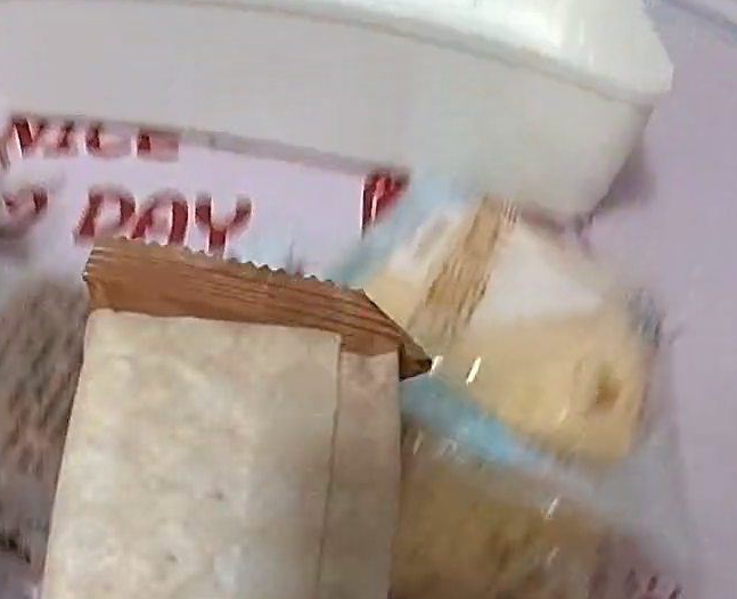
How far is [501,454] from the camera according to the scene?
7.53 inches

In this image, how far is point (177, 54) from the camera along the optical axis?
28.3cm

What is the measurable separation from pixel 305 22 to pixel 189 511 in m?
0.22

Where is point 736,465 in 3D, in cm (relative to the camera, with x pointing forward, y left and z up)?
(26.0, -15.8, -5.7)

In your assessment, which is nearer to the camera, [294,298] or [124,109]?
[294,298]

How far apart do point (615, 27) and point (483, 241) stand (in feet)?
0.50

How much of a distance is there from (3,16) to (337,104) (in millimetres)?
153

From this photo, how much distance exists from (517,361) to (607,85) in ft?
0.43

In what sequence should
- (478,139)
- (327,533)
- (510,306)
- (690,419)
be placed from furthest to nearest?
1. (478,139)
2. (690,419)
3. (510,306)
4. (327,533)

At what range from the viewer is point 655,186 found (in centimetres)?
36.7

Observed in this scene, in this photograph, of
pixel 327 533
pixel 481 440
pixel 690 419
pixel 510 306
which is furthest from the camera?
pixel 690 419

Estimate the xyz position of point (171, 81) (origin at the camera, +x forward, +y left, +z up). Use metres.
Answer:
(0.296, 0.082, 0.102)

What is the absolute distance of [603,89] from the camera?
260 millimetres

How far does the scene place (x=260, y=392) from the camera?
0.362ft

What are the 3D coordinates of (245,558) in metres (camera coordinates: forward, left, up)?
(0.098, 0.018, -0.039)

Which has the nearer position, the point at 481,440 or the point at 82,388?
the point at 82,388

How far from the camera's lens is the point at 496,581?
7.44 inches

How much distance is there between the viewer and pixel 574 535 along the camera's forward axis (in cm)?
19.8

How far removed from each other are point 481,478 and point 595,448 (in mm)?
36

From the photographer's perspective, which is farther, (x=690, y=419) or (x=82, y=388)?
(x=690, y=419)

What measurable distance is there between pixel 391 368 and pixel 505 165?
0.21 meters

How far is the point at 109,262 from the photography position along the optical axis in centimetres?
11.3

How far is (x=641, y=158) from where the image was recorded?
38.2 cm
